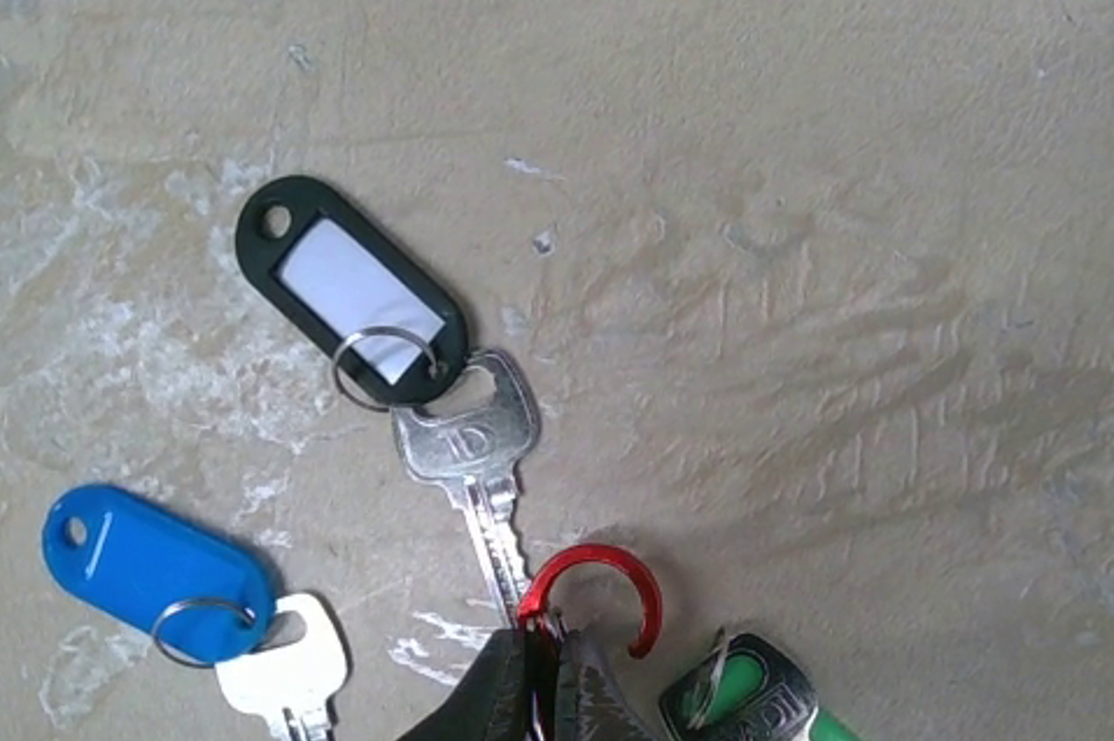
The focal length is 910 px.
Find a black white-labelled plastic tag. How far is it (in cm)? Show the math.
Position in the image: (311, 250)
Opposite edges: (253, 196), (451, 386)
Span in pixels = sqrt((451 - 253)^2 + (386 - 196)^2) = 274 px
Real span: about 4.9 cm
Depth = focal length * real span / span in pixels = 910 * 4.9 / 274 = 16.3 cm
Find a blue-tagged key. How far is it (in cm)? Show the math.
Position in the image: (196, 593)
Opposite edges: (130, 622), (185, 522)
Span in pixels = sqrt((185 - 130)^2 + (622 - 522)^2) = 114 px
Real span: about 2.2 cm
Depth = focal length * real span / span in pixels = 910 * 2.2 / 114 = 17.6 cm
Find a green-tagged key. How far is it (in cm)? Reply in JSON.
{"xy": [744, 721], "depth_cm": 15.2}
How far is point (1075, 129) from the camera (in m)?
0.138
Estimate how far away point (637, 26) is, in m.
0.147
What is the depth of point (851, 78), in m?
0.142
